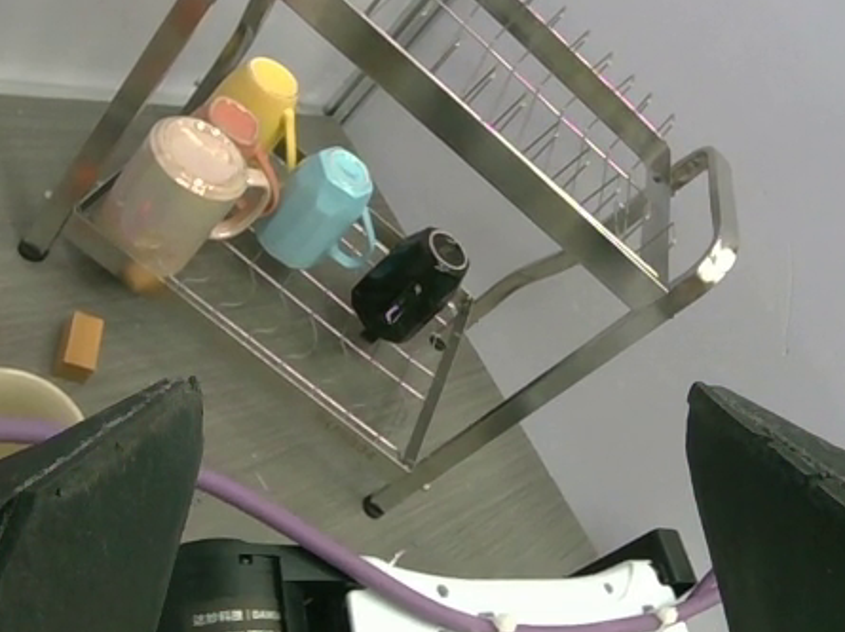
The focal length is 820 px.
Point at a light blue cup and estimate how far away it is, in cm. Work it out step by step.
Location: (302, 232)
Edges: (316, 154), (316, 262)
Size in the image = 262 - 154 = 108 px
True size ≈ 11.0 cm
Depth = focal length · true size / size in the image = 820 · 11.0 / 108 = 83.5 cm
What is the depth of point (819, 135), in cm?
80.2
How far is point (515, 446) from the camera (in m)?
0.980
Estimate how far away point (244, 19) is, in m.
0.786
